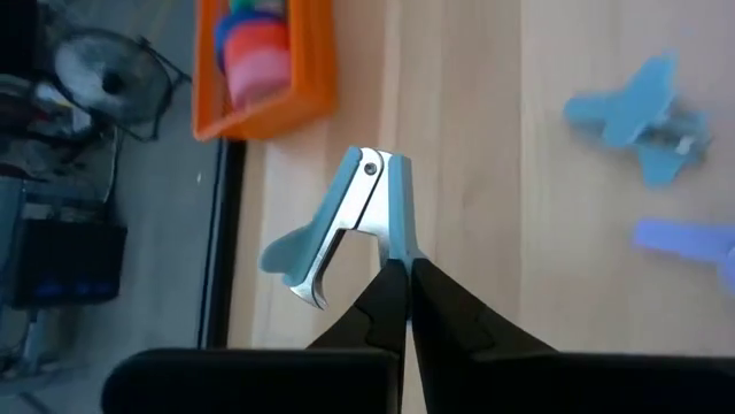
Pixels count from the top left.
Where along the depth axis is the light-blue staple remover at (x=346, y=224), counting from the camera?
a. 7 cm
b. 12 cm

b. 12 cm

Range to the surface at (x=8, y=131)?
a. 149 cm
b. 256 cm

b. 256 cm

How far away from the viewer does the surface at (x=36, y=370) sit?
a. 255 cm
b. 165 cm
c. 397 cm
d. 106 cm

a. 255 cm

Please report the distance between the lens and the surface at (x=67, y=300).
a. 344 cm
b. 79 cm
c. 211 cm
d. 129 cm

c. 211 cm

